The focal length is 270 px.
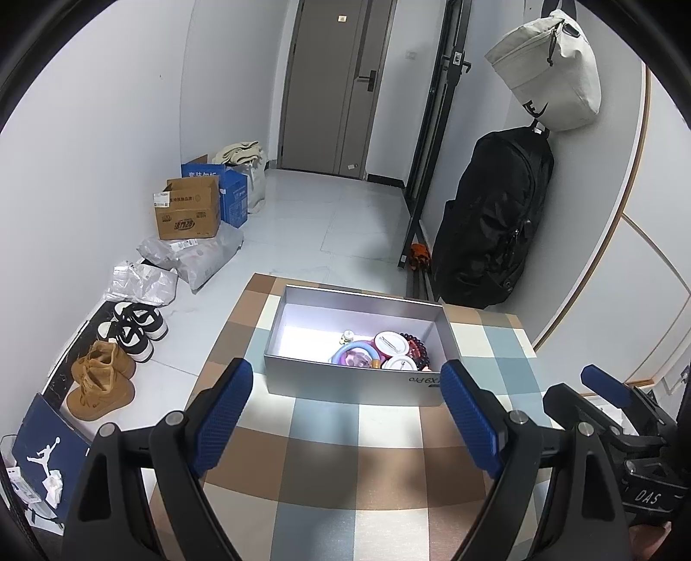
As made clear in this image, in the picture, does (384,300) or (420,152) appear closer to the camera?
(384,300)

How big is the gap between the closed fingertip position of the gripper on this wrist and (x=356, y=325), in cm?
18.2

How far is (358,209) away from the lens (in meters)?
1.76

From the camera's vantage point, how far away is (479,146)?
0.51 m

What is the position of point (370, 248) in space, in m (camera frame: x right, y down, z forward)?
(0.134, -0.237, 1.361)

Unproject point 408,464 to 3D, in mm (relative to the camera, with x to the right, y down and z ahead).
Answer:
(58, 157, 203)

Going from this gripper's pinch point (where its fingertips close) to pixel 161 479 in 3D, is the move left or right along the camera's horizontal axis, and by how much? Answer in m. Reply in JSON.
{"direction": "left", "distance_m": 0.044}

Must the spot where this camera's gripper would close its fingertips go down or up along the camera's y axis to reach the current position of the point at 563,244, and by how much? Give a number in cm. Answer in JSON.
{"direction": "up", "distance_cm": 13.2}

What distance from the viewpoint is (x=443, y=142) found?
3.920ft

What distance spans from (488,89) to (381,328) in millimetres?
1041

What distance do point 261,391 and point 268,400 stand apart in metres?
0.01

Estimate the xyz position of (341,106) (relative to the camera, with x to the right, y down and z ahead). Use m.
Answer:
(-0.030, -1.662, 1.937)

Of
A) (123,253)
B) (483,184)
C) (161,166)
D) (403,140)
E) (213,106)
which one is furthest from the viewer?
(403,140)

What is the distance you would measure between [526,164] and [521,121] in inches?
12.50

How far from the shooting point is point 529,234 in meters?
0.45

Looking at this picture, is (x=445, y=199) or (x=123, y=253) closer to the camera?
(x=123, y=253)

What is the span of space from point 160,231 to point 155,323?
0.45 meters

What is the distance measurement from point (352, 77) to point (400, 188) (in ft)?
3.81

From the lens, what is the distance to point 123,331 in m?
0.62

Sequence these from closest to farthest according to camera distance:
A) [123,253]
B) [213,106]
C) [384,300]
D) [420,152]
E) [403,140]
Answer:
1. [384,300]
2. [123,253]
3. [213,106]
4. [420,152]
5. [403,140]

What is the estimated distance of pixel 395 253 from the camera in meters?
1.36

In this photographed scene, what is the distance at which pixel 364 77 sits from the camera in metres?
1.74

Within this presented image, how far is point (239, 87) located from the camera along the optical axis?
4.108 feet

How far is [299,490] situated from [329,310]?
0.629 feet

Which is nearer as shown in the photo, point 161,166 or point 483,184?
point 483,184

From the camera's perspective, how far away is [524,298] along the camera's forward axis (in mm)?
510

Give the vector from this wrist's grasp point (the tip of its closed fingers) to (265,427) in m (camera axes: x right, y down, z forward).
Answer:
(-0.072, 0.088, 0.084)
